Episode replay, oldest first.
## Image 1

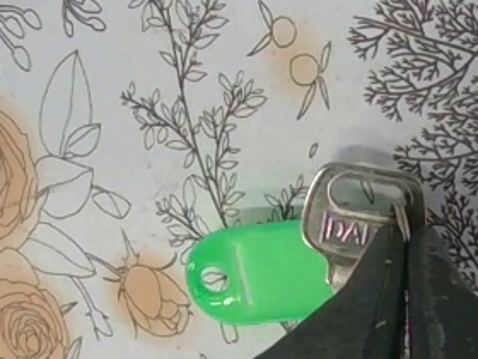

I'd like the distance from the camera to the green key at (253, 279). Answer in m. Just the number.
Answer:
0.161
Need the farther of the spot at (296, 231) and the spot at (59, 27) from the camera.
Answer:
spot at (59, 27)
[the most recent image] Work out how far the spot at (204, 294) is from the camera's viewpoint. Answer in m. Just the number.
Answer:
0.170
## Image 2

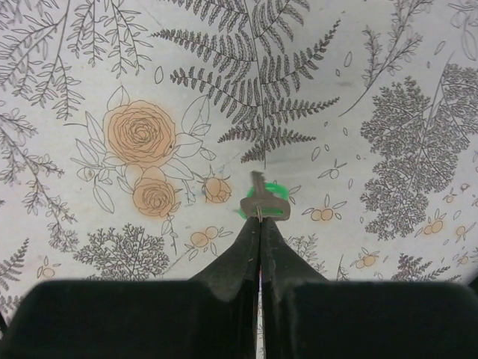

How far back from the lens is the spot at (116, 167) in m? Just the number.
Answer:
0.199
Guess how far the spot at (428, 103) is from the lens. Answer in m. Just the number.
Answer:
0.202
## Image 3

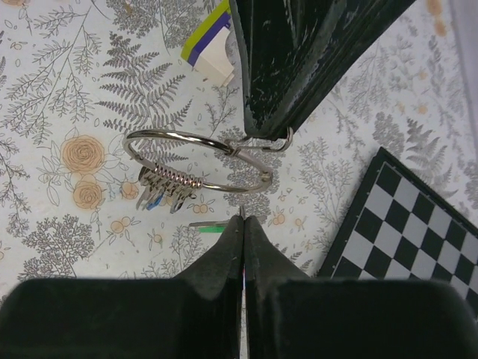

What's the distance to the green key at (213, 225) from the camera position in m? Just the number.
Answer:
0.357
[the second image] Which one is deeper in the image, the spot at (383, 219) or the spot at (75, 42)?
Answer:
spot at (383, 219)
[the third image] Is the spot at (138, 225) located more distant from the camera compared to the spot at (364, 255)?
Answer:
No
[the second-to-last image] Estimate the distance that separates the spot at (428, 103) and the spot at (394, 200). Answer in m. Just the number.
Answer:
0.071
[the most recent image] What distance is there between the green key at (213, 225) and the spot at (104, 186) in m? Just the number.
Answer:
0.119
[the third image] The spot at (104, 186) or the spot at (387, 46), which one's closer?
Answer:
spot at (104, 186)
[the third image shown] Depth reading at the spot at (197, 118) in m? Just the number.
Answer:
0.372
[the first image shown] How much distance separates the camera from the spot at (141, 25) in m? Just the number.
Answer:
0.171
